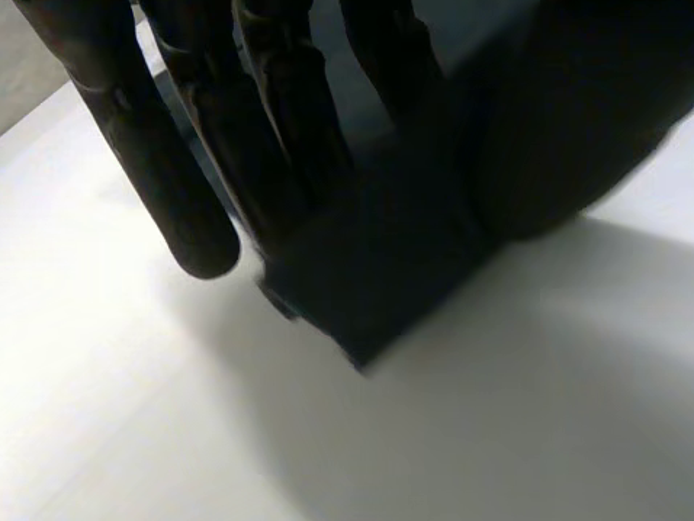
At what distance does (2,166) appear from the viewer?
0.46m

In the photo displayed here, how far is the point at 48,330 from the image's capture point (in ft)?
0.70

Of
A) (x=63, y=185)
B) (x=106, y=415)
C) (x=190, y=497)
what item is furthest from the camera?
(x=63, y=185)

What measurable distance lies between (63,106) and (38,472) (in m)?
0.43

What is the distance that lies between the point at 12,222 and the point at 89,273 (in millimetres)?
132

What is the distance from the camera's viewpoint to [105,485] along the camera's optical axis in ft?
0.47

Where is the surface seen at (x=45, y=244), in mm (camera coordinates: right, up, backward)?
(-145, 8, -276)

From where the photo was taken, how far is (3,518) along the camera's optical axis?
0.499ft

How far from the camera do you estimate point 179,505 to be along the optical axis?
0.434 ft

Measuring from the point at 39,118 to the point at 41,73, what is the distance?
0.09 meters

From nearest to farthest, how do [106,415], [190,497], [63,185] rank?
[190,497], [106,415], [63,185]

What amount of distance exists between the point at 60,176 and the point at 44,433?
21.7 centimetres

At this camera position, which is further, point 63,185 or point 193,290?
point 63,185

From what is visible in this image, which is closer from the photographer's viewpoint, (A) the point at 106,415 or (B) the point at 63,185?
(A) the point at 106,415

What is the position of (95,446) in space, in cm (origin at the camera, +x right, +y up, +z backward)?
(-6.9, -5.1, -15.6)

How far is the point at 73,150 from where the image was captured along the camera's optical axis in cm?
37.1

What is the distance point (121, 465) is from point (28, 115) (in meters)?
0.55

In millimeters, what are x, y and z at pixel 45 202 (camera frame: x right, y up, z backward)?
(-169, 33, -321)

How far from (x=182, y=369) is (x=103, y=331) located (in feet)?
0.16

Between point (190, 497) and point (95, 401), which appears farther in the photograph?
point (95, 401)

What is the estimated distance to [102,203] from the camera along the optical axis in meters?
0.28

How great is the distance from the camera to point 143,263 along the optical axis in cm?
21.6

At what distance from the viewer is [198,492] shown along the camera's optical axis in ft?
0.44
